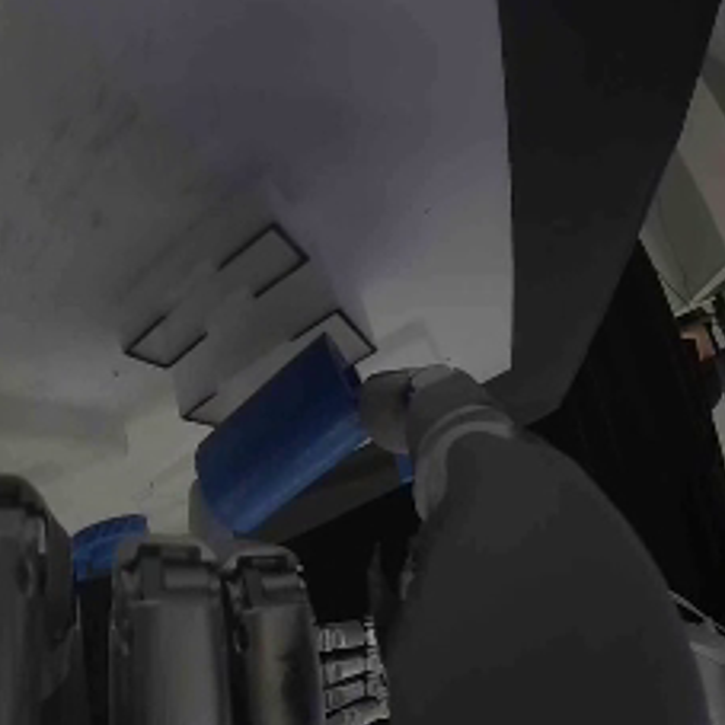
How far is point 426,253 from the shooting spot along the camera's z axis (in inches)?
6.49

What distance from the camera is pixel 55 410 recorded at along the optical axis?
135 mm

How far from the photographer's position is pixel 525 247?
19.4cm

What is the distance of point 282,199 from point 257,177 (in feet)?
0.038

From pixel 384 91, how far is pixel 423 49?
1.2 cm

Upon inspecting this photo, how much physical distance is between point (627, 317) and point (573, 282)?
1.194m

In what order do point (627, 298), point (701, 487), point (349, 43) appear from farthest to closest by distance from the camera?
1. point (627, 298)
2. point (701, 487)
3. point (349, 43)

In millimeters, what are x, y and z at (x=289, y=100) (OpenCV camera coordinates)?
(-15, -48, 92)

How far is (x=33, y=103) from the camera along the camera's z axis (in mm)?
63

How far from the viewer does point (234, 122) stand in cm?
9.1

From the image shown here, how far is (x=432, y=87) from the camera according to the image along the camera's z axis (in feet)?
0.344

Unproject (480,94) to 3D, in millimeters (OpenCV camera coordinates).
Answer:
(32, -60, 112)

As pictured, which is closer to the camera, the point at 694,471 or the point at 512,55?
the point at 512,55

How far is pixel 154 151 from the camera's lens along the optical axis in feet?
0.282

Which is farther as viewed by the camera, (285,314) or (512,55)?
(285,314)

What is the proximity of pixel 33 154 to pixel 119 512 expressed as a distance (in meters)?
0.242

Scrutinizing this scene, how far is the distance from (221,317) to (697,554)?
1.421 meters

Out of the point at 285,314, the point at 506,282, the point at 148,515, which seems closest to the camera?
the point at 285,314

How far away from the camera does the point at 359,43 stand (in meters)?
0.088

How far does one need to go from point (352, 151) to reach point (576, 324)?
27.5 centimetres

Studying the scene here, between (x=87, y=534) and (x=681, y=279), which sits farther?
(x=681, y=279)

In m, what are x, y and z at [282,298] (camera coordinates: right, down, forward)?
(-0.023, -0.016, 0.128)

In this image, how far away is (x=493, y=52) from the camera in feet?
0.335
